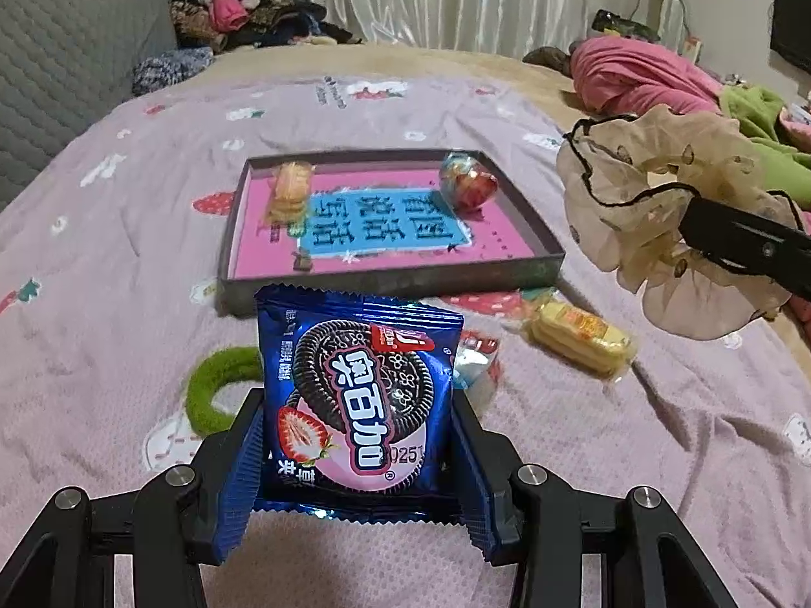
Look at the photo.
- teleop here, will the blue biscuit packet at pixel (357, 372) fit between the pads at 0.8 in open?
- Nope.
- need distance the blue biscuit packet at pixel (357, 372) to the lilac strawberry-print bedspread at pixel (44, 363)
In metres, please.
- The actual distance between the blue biscuit packet at pixel (357, 372) and the lilac strawberry-print bedspread at pixel (44, 363) is close to 0.286 m.
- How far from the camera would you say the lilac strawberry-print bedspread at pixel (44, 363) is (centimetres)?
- The z-distance from the camera to the lilac strawberry-print bedspread at pixel (44, 363) is 24.2 cm.
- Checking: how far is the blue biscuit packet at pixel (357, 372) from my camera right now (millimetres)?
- In camera coordinates, the blue biscuit packet at pixel (357, 372) has a depth of 110 mm.
